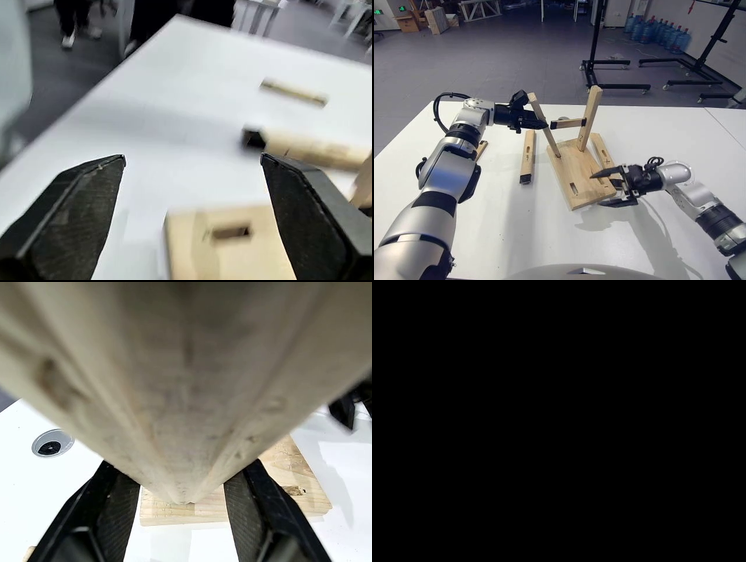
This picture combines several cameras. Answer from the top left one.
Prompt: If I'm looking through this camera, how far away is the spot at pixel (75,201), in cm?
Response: approximately 6.2 centimeters

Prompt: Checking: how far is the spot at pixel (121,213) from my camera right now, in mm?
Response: approximately 168 millimeters

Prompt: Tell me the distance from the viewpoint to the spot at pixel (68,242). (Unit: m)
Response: approximately 0.058 meters

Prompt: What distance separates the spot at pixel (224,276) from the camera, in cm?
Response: approximately 12.0 centimeters

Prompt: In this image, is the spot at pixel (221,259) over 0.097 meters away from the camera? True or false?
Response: true

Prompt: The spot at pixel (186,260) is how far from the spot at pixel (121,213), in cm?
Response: approximately 6.8 centimeters

